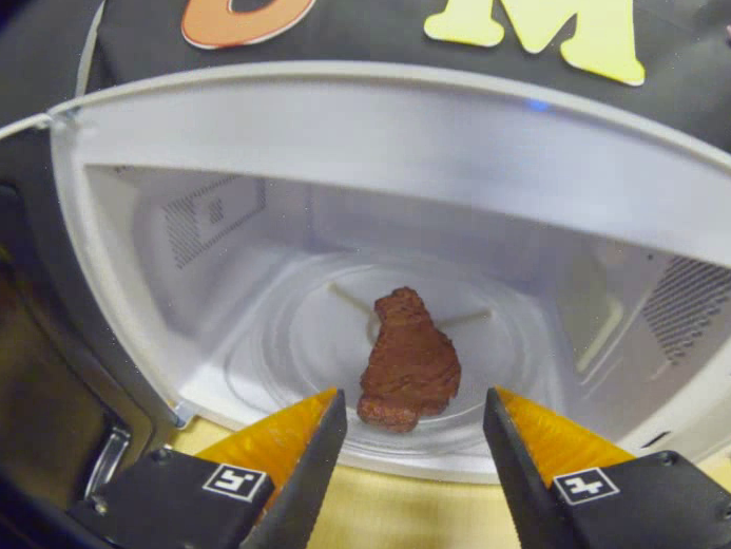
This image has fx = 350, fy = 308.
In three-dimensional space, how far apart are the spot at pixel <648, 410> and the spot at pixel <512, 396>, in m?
About 0.088 m apart.
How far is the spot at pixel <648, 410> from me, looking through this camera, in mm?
Roughly 118 mm from the viewpoint.
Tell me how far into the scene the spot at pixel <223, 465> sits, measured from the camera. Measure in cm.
Estimated at 7.4 cm.
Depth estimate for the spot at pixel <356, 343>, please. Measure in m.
About 0.271 m from the camera.
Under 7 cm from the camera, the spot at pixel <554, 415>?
No.
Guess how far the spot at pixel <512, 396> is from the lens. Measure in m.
Roughly 0.123 m from the viewpoint.
